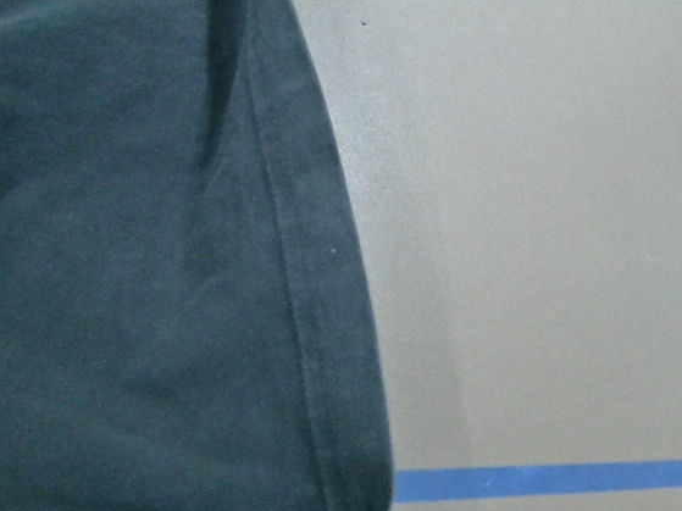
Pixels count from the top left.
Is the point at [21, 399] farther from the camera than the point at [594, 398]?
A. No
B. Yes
A. No
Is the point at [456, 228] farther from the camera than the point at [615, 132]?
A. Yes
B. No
B. No
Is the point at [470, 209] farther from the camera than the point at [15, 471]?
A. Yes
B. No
A. Yes
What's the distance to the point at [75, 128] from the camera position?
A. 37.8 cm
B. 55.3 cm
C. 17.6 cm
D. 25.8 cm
C. 17.6 cm
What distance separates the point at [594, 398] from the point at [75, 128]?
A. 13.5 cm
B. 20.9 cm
B. 20.9 cm
